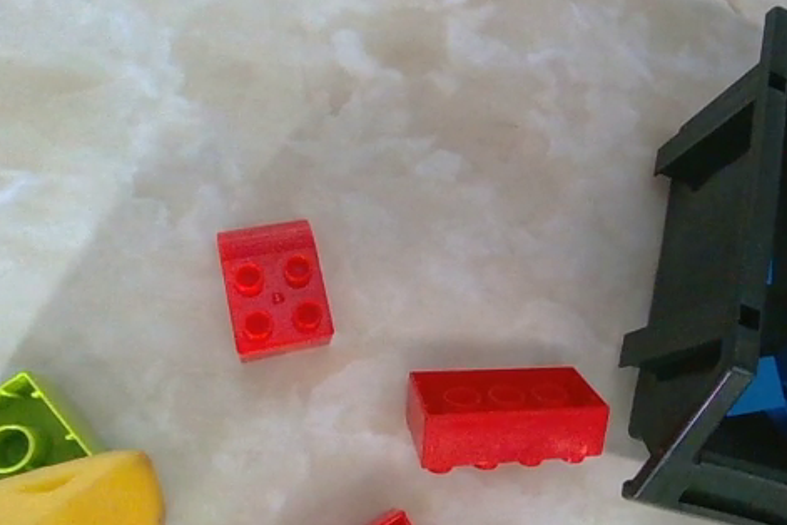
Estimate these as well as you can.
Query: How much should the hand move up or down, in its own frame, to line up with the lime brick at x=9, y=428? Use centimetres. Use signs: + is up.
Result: -5.6
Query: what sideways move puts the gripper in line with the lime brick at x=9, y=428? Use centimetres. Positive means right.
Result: -13.7
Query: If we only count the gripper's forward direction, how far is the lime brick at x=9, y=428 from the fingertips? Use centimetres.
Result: 7.4
